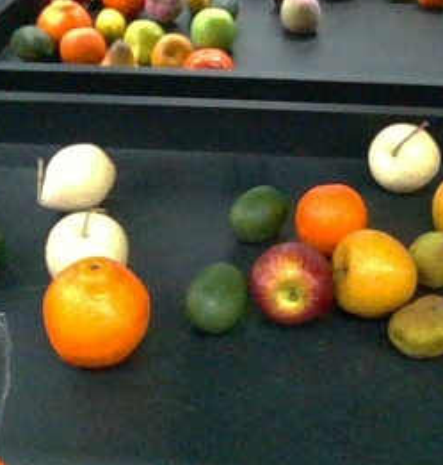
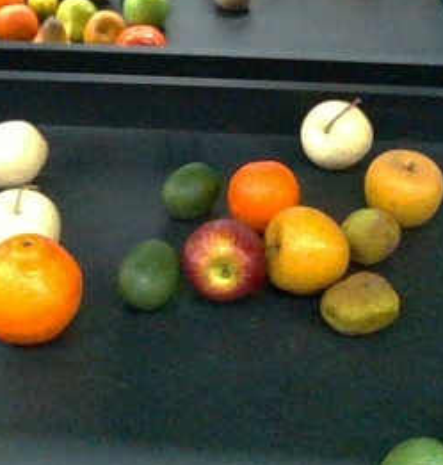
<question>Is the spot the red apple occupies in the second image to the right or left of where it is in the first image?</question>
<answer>Left.</answer>
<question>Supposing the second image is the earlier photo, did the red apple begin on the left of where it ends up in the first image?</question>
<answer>Yes.</answer>
